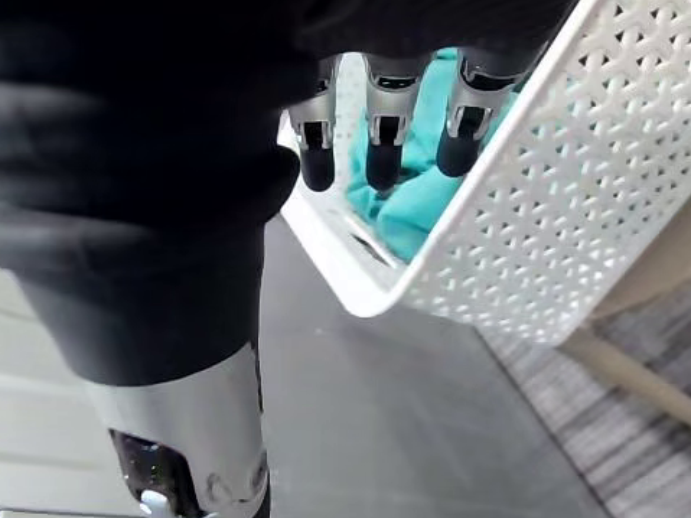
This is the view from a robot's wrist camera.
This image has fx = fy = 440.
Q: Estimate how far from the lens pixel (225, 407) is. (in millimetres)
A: 70 mm
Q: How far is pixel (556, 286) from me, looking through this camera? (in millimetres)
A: 237 mm
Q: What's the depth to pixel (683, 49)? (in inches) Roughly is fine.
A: 8 in
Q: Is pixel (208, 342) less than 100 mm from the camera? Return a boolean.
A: True
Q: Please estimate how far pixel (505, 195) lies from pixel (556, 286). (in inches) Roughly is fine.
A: 3 in
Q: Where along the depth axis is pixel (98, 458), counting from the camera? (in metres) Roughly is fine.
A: 0.27 m
